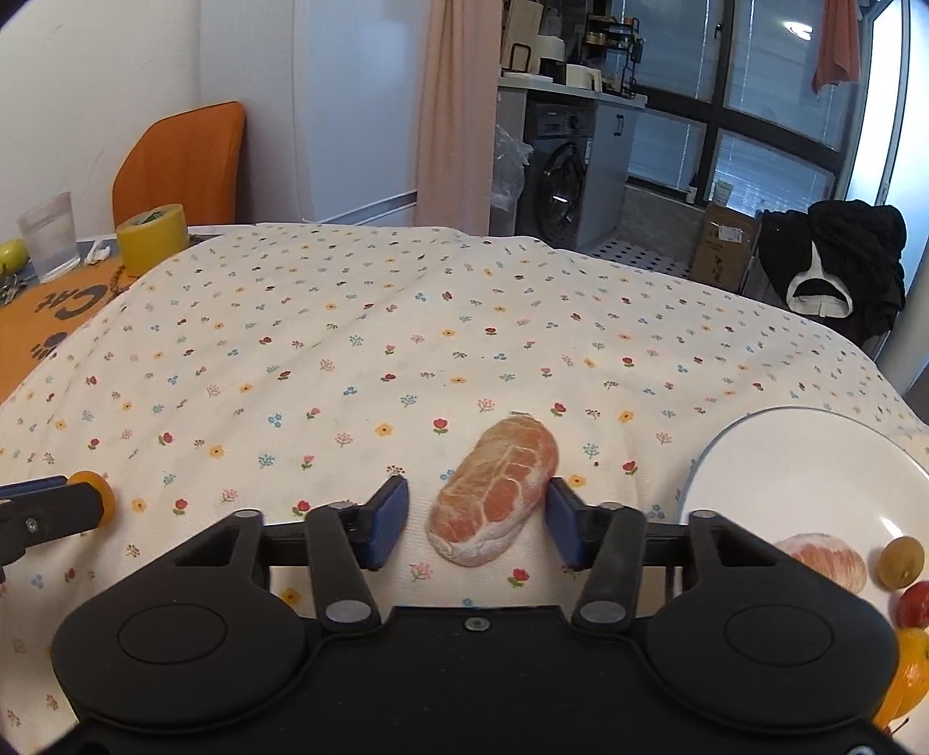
Exceeds 6 cm in width: the peeled pink citrus segment? Answer yes or no. -> No
Say which is nearer to the lens: the peeled pink citrus segment or the white plate. -> The peeled pink citrus segment, by the look of it.
